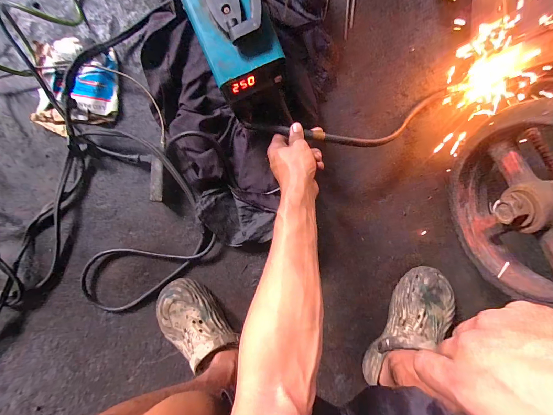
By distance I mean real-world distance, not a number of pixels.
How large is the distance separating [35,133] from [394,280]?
2.546ft

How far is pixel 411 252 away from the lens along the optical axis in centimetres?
51.6

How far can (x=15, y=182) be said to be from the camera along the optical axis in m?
0.541

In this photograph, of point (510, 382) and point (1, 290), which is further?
point (1, 290)

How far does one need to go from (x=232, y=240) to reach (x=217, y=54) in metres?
0.320

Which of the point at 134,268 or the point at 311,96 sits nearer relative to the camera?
the point at 311,96

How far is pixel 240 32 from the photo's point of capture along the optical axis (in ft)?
1.096

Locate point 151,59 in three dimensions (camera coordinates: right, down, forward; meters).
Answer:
(-0.232, -0.275, 0.482)

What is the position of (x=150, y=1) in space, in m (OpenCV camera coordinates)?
(-0.238, -0.388, 0.487)

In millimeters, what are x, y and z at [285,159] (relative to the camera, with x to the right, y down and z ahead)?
(12, -65, 352)

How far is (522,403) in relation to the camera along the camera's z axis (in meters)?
0.126

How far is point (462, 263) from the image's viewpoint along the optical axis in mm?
477

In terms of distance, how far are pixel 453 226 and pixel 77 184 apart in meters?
0.735

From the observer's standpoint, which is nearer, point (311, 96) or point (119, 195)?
point (311, 96)

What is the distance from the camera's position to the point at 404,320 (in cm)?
48.2

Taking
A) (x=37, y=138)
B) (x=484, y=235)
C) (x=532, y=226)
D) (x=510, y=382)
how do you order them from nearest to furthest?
(x=510, y=382) < (x=532, y=226) < (x=484, y=235) < (x=37, y=138)

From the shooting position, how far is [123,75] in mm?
486

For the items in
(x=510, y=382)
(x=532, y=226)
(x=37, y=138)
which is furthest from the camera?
(x=37, y=138)

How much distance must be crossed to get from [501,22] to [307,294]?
1.696 ft

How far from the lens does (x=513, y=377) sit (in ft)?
0.434

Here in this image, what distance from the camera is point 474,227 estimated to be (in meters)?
0.472

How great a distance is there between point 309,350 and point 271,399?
0.057 meters

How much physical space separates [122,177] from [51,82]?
21.2 centimetres
